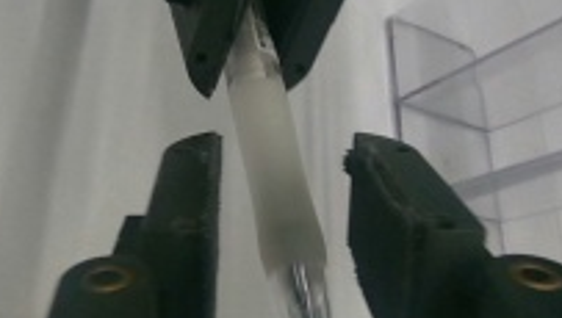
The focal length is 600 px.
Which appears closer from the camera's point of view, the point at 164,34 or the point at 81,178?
the point at 81,178

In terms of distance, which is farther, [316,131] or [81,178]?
[316,131]

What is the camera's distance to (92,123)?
0.557 ft

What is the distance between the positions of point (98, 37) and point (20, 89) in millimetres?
30

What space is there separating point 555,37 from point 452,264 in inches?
5.57

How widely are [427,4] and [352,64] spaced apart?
0.122 feet

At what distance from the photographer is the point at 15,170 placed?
0.502 feet

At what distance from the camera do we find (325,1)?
0.412 ft

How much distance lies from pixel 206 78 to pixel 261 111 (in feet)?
0.11

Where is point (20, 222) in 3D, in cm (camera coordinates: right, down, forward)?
(-6.7, 1.6, 15.0)

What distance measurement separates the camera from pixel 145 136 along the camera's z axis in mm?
178

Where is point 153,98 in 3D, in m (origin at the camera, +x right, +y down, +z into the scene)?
(-0.040, -0.019, 0.183)

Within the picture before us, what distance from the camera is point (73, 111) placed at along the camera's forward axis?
0.17 m

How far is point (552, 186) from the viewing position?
0.18 metres

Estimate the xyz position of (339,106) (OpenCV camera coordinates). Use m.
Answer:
(0.021, -0.020, 0.228)

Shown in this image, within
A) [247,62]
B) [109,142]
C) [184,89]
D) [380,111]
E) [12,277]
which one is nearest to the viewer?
[247,62]

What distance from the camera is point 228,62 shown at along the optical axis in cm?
12.7

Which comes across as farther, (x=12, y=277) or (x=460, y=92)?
(x=460, y=92)

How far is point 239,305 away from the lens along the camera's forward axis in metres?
0.18

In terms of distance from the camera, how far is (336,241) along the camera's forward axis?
0.683 feet

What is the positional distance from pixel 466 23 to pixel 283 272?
6.33 inches

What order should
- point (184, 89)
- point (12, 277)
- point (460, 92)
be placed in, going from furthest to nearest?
1. point (460, 92)
2. point (184, 89)
3. point (12, 277)
